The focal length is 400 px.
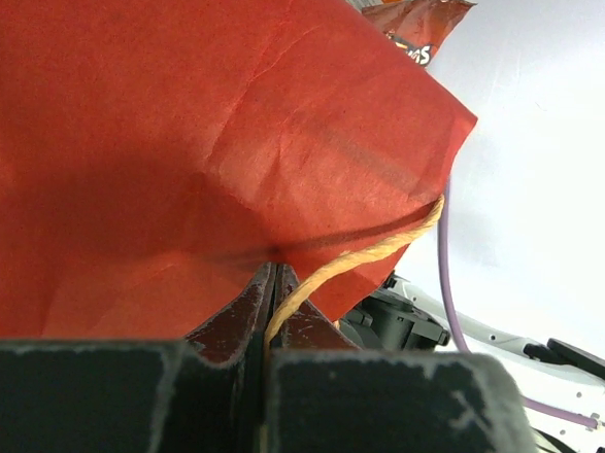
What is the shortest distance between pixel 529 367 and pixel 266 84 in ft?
1.025

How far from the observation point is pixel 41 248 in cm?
14.9

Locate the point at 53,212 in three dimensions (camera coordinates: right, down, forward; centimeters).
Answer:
(-9.3, -0.5, 14.7)

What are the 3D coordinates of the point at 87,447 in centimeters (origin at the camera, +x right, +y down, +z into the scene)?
(-1.6, 1.7, 3.0)

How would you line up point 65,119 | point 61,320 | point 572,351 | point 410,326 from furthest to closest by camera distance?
point 572,351, point 410,326, point 61,320, point 65,119

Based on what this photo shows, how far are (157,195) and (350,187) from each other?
0.072 m

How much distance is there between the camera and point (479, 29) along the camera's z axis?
730 millimetres

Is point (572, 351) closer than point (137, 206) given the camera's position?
No

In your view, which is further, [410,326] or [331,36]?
[410,326]

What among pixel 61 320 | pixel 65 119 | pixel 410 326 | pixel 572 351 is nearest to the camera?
pixel 65 119

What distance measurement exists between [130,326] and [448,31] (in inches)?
21.86

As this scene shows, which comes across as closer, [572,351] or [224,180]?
[224,180]

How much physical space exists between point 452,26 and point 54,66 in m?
0.536

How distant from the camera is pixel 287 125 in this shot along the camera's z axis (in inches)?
5.83

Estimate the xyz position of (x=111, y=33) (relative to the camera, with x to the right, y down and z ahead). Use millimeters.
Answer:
(-65, -66, 135)

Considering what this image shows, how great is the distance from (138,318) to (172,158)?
0.068m

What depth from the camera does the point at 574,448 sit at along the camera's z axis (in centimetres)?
32.9

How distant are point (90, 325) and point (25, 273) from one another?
32mm

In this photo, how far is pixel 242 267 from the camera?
0.160 meters

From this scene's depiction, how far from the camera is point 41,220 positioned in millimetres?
147

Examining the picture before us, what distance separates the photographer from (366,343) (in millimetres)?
261

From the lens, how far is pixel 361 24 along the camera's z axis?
15.0 centimetres

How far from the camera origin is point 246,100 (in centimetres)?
14.6
